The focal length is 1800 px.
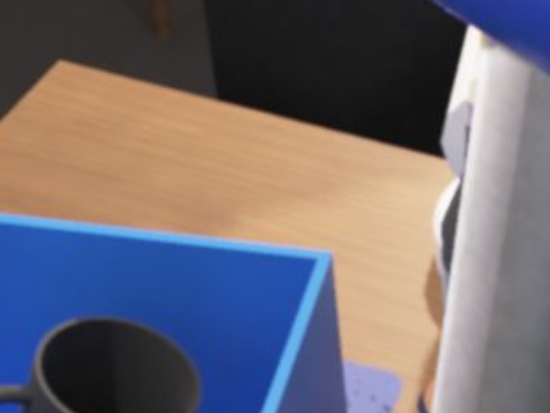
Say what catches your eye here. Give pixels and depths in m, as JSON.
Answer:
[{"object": "mug", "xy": [103, 391], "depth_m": 0.997}]

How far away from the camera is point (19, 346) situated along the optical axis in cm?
105.6

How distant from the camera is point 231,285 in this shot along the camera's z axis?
38.33 inches

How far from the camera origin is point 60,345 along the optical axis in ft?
3.143

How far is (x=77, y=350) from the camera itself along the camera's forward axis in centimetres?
97.2
